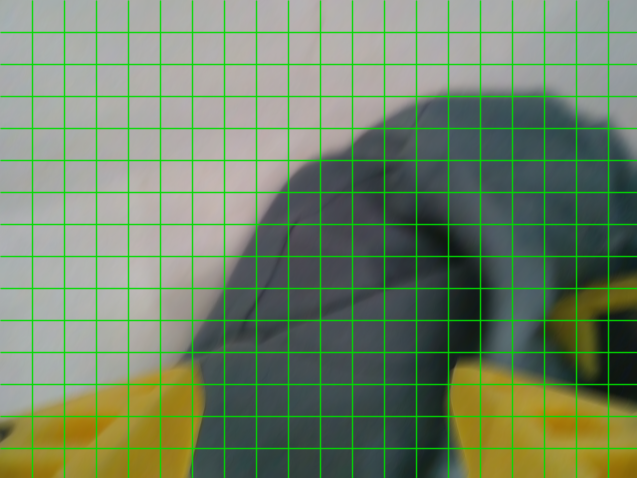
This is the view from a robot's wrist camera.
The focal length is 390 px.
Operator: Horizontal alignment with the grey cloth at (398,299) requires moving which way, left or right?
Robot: right
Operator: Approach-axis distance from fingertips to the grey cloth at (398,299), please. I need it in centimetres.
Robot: roughly 9.9 cm
